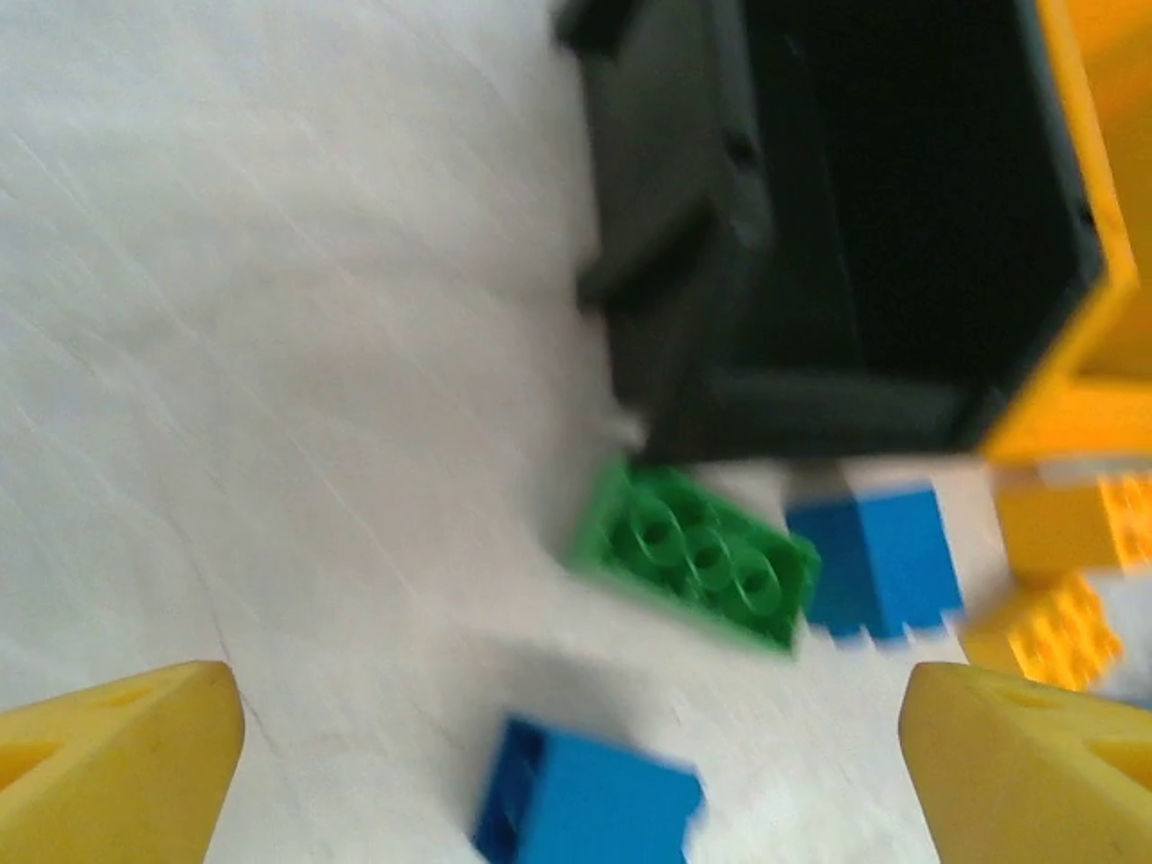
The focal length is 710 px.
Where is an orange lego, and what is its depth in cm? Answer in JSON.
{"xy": [1057, 530], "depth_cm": 24.4}
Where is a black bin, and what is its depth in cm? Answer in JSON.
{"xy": [850, 252], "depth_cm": 25.3}
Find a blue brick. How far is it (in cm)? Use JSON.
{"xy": [573, 800], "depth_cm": 14.8}
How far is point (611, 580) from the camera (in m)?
0.181
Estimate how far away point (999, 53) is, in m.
0.202
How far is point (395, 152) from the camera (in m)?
0.199
